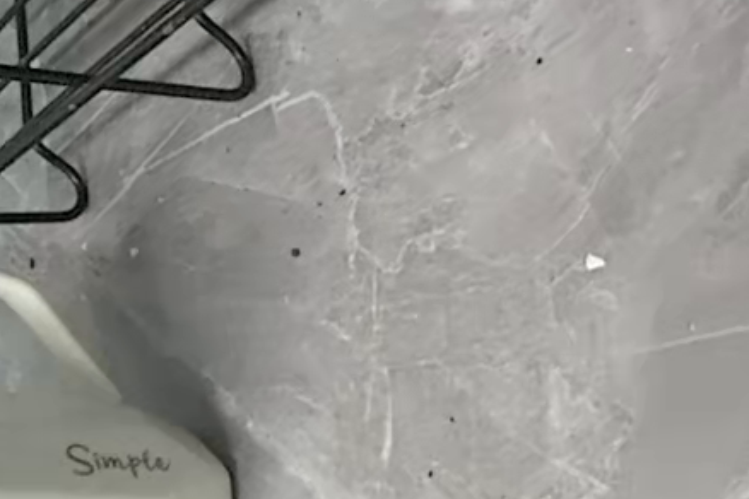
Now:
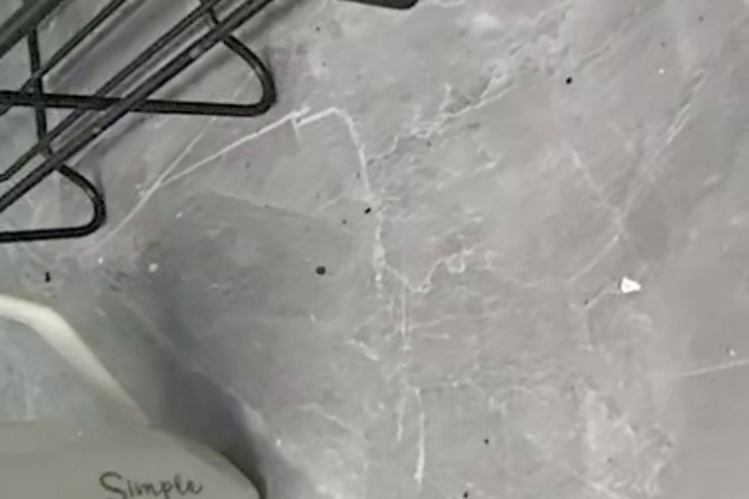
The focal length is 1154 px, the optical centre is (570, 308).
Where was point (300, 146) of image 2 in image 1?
[279, 129]
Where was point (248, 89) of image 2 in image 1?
[229, 74]
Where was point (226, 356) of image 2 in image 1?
[202, 338]
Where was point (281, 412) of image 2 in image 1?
[253, 394]
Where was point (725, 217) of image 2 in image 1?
[688, 193]
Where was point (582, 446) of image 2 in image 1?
[544, 424]
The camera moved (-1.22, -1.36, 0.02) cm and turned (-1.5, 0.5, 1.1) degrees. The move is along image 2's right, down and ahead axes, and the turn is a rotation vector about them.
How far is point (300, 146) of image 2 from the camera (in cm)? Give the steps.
Match in image 1: (279, 129)
Lens distortion: small, but non-square pixels can throw off triangulation
Estimated depth: about 38.7 cm
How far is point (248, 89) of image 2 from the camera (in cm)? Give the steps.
Match in image 1: (229, 74)
Lens distortion: small, but non-square pixels can throw off triangulation
Estimated depth: about 40.5 cm
